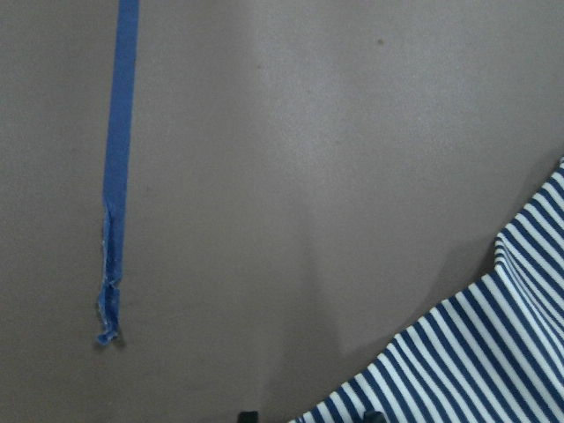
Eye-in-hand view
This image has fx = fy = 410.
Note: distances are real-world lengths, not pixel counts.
### What is the Euclidean distance between the point at column 225, row 95 and the point at column 188, row 246? Round it.
0.07 meters

### what's the real distance the point at column 38, row 247 to the point at column 32, row 154
Round it.
0.04 meters

### Estimate how far from the lens the point at column 226, row 129 is. Round it.
0.19 meters

### How far is the point at column 307, row 263 from me, looking through this camera? Round it.
0.17 meters

### How far off is the point at column 188, row 246 from whoever took this picture? Round it.
0.17 meters

